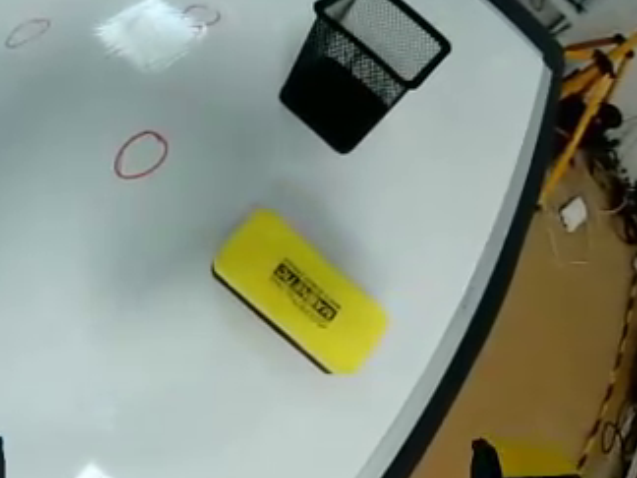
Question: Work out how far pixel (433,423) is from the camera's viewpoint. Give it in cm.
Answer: 28.4 centimetres

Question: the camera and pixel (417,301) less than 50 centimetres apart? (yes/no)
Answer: yes

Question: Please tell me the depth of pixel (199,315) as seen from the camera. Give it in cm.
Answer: 24.3 centimetres

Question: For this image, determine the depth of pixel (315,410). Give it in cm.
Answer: 25.3 centimetres

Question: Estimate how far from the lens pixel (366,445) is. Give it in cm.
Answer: 25.8 centimetres

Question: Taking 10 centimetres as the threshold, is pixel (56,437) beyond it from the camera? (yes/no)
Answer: yes

